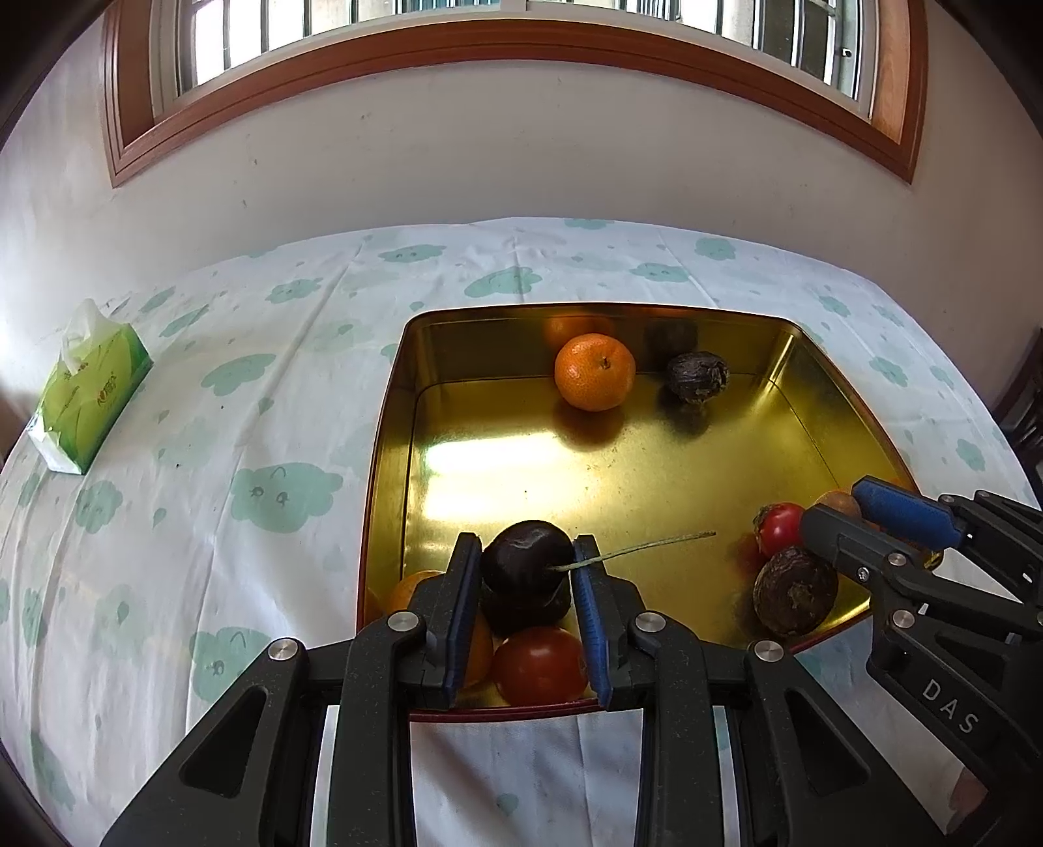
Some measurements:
Someone named the side of the dark wrinkled fruit at (x=794, y=589) that the orange at (x=595, y=369) is on and got it wrong. Which side did they name, right or left?
right
Which sideways nudge to the orange at (x=595, y=369) is the risky one with the dark wrinkled fruit at (x=794, y=589) nearby, left or right from the camera's view?
right
Would a line sliding down from the top of the photo reach the orange at (x=595, y=369) before the red tomato at (x=538, y=668)?
yes
Pushing a blind up over this picture from the bottom, which disappears first: the red tomato at (x=538, y=668) or the orange at (x=595, y=369)?
the red tomato
